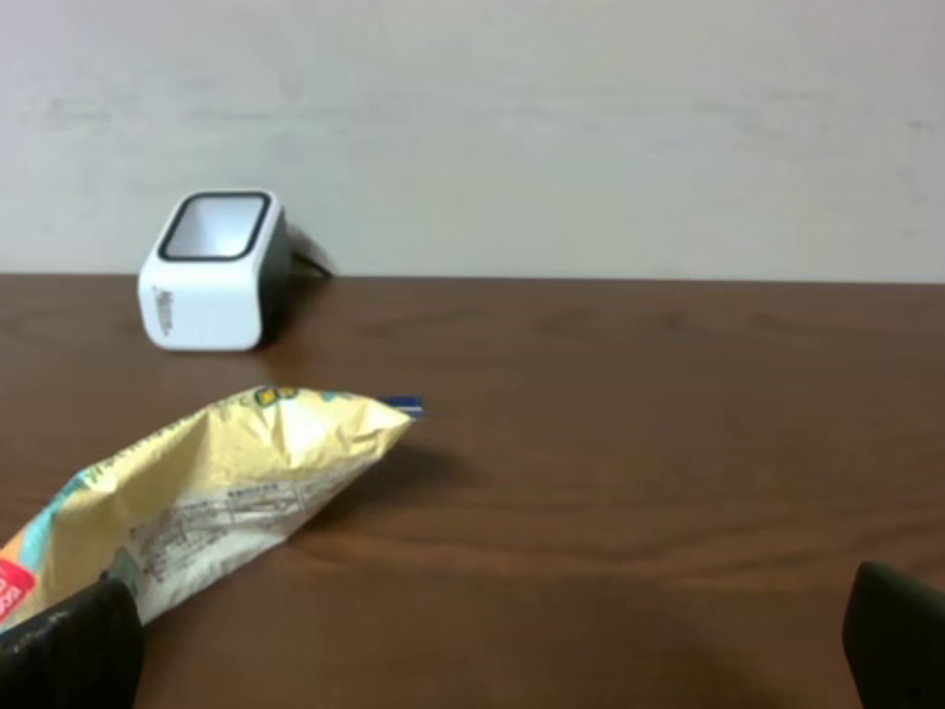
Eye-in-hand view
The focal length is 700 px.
> Looking down from my wrist, is the snack packet off to my left?
Yes.
> Measured only along the gripper's pointing direction, how far away from the fingertips is the snack packet? (in meters) Leave out the unit.
0.16
